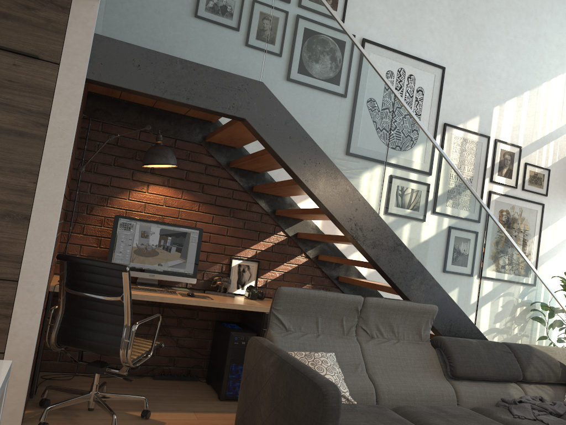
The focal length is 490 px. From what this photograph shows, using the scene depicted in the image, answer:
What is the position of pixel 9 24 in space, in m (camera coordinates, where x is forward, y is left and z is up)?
(2.50, 1.39, 0.96)

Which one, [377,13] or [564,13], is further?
[564,13]

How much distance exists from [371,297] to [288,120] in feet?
4.34

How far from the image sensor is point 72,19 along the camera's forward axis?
2.62 meters

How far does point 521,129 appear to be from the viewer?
5741 mm

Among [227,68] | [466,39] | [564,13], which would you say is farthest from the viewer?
[564,13]

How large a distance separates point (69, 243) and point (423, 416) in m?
2.85

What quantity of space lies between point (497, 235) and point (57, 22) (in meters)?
3.50

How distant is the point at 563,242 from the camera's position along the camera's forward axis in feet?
19.7

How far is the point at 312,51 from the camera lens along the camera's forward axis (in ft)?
11.1

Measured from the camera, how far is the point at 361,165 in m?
3.54

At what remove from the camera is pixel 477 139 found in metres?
5.46

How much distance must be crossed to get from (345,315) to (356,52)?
1.86m

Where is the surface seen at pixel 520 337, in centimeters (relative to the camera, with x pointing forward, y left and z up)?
(413, -200, -105)

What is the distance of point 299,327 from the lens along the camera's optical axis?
317 cm

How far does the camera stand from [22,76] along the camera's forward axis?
252cm

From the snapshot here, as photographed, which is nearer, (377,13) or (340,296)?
(340,296)

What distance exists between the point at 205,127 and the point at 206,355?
1983mm

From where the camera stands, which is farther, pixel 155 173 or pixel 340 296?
pixel 155 173

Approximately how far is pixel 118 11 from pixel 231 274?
231 cm

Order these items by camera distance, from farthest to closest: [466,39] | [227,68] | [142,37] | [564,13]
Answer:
[564,13] > [466,39] > [227,68] > [142,37]

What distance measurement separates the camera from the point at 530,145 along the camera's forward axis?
5795 millimetres

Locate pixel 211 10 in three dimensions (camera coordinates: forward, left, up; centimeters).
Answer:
(312, 46, 129)
